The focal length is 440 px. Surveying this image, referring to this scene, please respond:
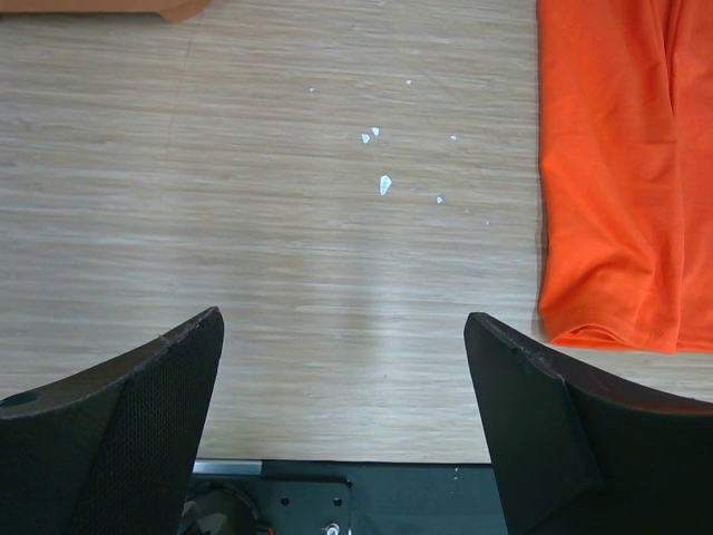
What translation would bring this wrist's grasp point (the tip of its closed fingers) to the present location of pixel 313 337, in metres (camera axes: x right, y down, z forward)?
(-0.031, 0.035, 0.198)

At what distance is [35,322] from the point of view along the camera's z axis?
33.2cm

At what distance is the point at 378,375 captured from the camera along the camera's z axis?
1.145ft

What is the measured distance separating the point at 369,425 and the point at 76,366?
0.758ft

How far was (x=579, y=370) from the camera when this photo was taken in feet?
0.31

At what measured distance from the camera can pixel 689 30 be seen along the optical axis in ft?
1.25

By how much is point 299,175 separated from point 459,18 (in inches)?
7.63

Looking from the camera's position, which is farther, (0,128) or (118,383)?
(0,128)

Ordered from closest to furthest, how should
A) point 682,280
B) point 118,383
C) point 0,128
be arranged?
point 118,383, point 0,128, point 682,280

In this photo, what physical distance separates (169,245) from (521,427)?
1.012 ft

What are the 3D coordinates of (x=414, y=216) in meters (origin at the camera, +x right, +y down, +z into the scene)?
(0.047, -0.043, 0.358)

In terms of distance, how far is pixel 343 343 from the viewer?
348mm

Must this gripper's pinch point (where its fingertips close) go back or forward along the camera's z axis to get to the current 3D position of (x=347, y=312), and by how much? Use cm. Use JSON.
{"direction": "forward", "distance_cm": 20.0}

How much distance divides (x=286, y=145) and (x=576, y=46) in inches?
10.30

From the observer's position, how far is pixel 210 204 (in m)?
0.35

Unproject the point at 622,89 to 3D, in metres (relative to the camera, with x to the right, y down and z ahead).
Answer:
(0.226, -0.154, 0.370)

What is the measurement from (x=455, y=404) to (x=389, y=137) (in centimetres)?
22.3

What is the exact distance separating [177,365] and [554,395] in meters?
0.09

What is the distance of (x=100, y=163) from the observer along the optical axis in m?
0.34

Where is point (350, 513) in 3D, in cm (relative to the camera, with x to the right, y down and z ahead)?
(-0.6, 18.9, 33.7)

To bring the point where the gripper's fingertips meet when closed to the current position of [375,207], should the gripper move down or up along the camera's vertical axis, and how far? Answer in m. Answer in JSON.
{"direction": "up", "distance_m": 0.069}

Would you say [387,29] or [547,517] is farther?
[387,29]

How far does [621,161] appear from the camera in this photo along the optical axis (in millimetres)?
366

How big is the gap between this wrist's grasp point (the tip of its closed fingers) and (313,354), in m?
0.20

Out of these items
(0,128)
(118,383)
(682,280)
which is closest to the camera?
(118,383)

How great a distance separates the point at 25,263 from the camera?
13.12 inches

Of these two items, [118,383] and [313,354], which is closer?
[118,383]
